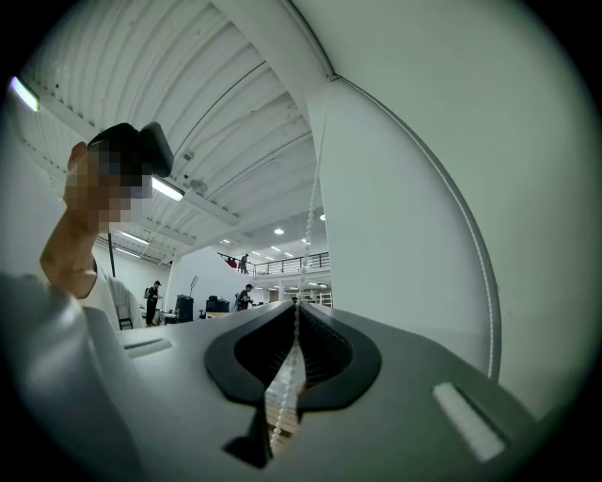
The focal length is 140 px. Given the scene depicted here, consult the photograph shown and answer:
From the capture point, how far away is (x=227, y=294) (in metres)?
4.61

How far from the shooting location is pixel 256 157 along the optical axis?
4.529 feet

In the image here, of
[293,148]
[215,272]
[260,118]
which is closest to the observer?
[260,118]

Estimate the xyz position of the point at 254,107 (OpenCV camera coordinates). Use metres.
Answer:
(-0.371, -1.054, 0.901)

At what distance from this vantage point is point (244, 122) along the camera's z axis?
1.01m

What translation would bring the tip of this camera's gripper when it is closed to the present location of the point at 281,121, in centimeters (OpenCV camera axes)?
(-14.9, -105.3, 93.8)

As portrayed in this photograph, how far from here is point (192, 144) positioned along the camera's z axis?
1.10 m

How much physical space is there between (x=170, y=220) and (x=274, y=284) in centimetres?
388.9

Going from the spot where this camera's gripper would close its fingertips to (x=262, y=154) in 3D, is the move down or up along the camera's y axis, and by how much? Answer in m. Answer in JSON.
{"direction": "up", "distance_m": 0.908}

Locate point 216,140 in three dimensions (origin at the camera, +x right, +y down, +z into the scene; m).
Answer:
(-0.819, -0.942, 1.132)

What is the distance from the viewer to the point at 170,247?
11.980 feet

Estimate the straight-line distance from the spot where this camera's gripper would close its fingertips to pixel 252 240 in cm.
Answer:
482.3

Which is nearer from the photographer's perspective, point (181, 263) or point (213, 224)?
point (213, 224)

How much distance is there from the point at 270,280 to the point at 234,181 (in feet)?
13.84

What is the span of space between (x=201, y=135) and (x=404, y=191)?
65.63 inches

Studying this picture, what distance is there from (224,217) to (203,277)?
326.7 cm

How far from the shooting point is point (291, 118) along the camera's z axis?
1018mm

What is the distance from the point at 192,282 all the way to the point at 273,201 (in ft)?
13.50

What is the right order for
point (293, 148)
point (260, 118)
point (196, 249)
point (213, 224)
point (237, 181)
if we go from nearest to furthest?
point (260, 118)
point (293, 148)
point (237, 181)
point (213, 224)
point (196, 249)

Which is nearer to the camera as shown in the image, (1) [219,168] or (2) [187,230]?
(1) [219,168]

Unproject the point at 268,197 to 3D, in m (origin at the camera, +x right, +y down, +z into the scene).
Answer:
(-0.448, -0.558, 1.987)

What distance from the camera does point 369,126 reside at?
0.27m

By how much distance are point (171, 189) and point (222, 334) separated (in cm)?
191.5

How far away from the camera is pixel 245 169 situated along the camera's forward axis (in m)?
1.52

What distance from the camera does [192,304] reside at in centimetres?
353.1

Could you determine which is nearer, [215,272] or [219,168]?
[219,168]

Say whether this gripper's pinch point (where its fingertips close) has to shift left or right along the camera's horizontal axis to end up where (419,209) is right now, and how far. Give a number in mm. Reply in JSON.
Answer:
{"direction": "right", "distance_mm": 193}
